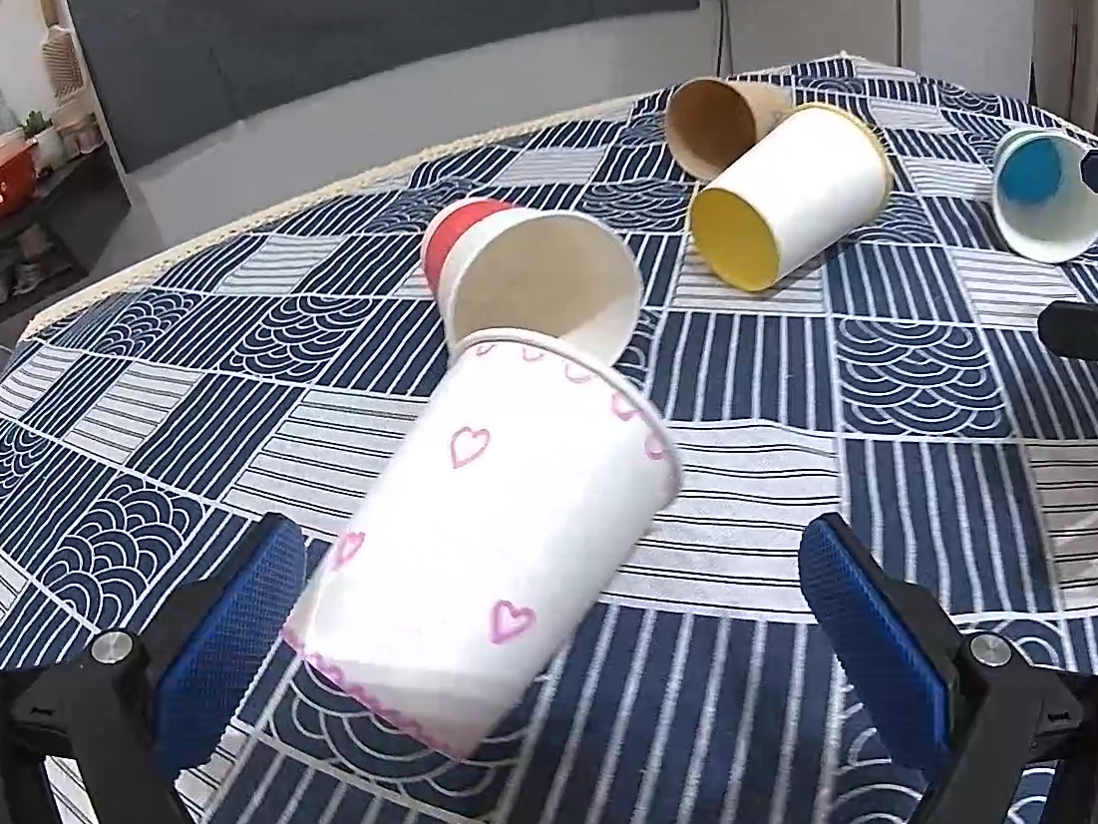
Operator: If depth is the z coordinate along the optical axis, pointing away from the lens, is the depth of the brown cup located at (713, 118) higher than that of the heart-print cup located at (526, 482)?
[a] no [b] yes
Robot: [b] yes
Operator: To bring the brown cup located at (713, 118) into the middle of the view after focusing on the heart-print cup located at (526, 482), should I tell the operator to pan right or left?
[a] left [b] right
Robot: [b] right
Operator: If the brown cup located at (713, 118) is dragged toward the heart-print cup located at (526, 482), which side of the brown cup located at (713, 118) trails, right or left?
[a] left [b] right
Robot: [b] right
Operator: Making a collage where they overlap and the real depth order is kept, which of the heart-print cup located at (526, 482) or the brown cup located at (713, 118) goes behind?
[a] the heart-print cup [b] the brown cup
Robot: [b] the brown cup
Operator: With image rows numbered from the top starting at zero, is the row number of the heart-print cup located at (526, 482) larger than that of the brown cup located at (713, 118)?
[a] yes [b] no
Robot: [a] yes
